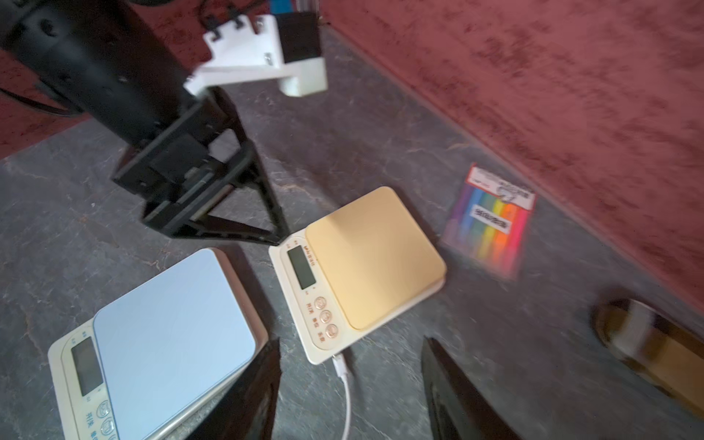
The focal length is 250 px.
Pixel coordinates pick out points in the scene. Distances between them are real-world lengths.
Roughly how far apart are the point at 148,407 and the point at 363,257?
0.234 metres

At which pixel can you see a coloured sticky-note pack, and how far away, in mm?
(491, 224), 321 mm

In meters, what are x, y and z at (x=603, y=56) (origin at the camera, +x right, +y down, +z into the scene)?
(0.269, -0.155, 0.258)

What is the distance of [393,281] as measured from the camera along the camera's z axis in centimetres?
27.3

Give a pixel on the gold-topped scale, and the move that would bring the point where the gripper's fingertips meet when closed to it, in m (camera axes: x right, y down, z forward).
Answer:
(373, 259), offset (0.029, -0.004, 0.187)

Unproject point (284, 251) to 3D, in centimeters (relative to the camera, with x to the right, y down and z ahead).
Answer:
(-7.6, 4.0, 29.7)

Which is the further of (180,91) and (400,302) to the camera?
(400,302)

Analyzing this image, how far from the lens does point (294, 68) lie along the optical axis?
0.164 meters

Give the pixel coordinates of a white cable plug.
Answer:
[341,367]

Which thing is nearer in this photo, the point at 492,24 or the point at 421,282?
the point at 421,282

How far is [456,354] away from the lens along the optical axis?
27.3 centimetres

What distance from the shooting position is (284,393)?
0.255 m

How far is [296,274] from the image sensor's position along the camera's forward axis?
0.287m

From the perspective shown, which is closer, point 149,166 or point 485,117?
point 149,166

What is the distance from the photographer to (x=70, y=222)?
325 millimetres

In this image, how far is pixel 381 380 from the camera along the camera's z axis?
0.860 ft

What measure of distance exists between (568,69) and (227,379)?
480 millimetres

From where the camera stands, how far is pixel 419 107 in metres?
0.431

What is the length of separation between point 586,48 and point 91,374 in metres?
0.594

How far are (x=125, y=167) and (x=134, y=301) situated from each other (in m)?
0.196

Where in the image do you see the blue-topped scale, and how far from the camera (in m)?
(168, 331), 0.243 m
